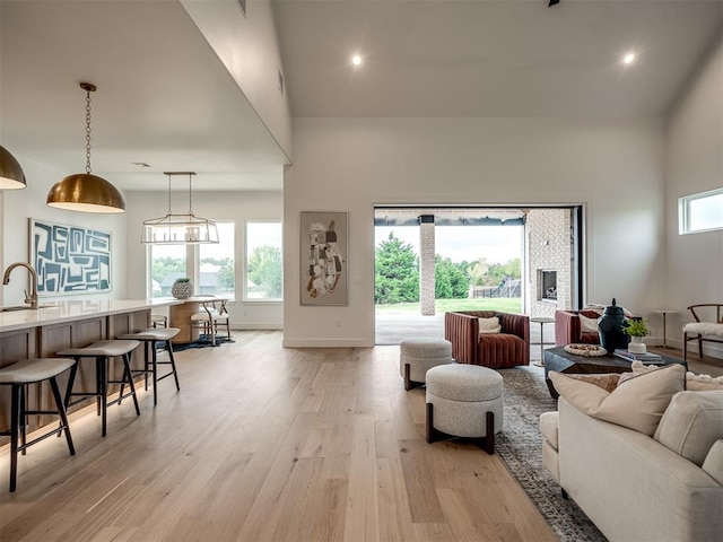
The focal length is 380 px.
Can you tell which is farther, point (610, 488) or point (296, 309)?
point (296, 309)

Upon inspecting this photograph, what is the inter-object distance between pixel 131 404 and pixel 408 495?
2.85 meters

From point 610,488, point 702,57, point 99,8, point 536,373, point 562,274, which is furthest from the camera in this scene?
point 562,274

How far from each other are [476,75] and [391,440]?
17.2ft

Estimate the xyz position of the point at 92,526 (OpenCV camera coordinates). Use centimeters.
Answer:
(-130, 124, 184)

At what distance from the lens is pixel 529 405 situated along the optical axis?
11.4ft

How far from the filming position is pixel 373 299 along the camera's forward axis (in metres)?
6.21

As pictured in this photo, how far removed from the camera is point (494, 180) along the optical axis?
6227 mm

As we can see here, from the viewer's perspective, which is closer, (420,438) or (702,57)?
(420,438)

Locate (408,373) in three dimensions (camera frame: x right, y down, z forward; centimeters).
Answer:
(49, 106, 396)

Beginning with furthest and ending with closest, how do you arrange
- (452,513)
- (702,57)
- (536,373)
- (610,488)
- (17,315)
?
(702,57)
(536,373)
(17,315)
(452,513)
(610,488)

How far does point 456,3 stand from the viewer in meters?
4.89

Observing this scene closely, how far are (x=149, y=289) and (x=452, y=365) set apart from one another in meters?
7.50

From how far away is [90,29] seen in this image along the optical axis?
2572mm

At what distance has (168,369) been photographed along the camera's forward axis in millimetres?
4844

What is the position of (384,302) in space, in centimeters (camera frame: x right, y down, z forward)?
(81, 109, 1338)

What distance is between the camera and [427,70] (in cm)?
555

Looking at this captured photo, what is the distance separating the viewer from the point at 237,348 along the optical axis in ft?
20.4

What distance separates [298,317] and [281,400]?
8.50 ft

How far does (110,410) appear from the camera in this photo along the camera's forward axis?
3.45 m

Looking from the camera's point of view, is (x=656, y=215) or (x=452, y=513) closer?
(x=452, y=513)

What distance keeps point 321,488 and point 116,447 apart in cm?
159

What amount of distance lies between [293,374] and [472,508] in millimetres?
2990
